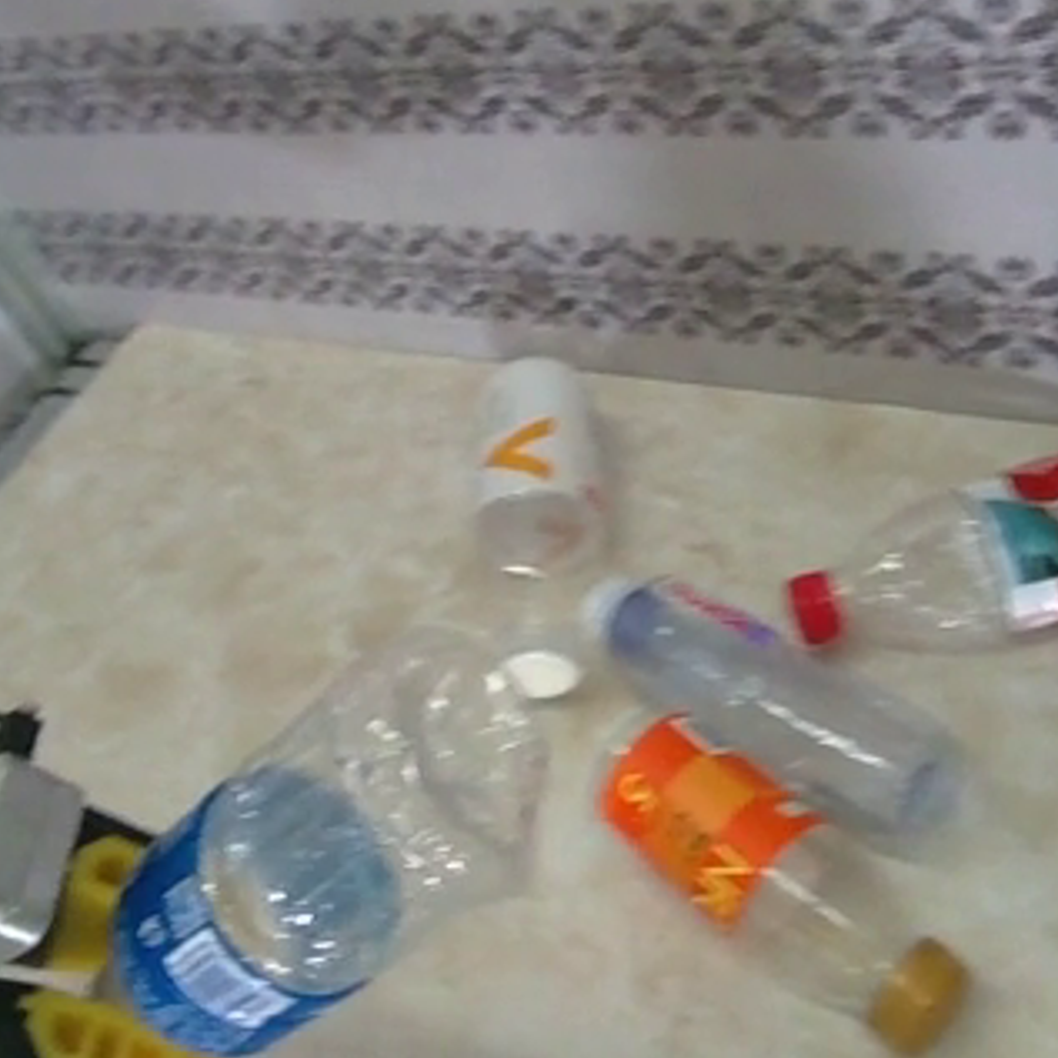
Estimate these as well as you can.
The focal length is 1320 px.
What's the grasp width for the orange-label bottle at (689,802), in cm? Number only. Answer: 7.0
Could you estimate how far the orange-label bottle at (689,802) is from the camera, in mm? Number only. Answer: 509
